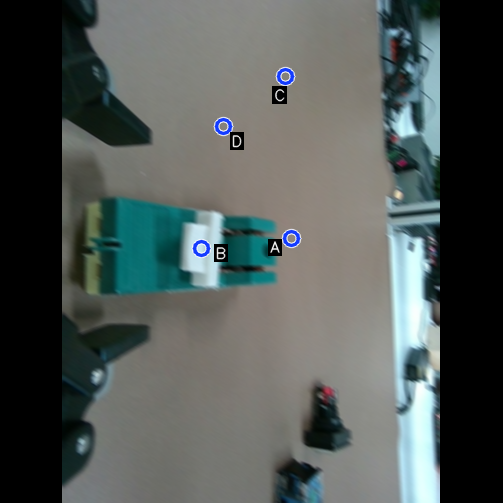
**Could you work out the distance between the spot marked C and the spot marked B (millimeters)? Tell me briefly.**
approx 256 mm

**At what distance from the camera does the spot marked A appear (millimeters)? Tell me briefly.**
Maybe 317 mm.

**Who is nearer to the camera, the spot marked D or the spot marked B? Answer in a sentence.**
The closer one is the spot marked B.

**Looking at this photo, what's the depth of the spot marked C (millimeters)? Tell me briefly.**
318 mm or so.

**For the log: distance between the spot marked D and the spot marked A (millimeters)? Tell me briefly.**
About 132 mm apart.

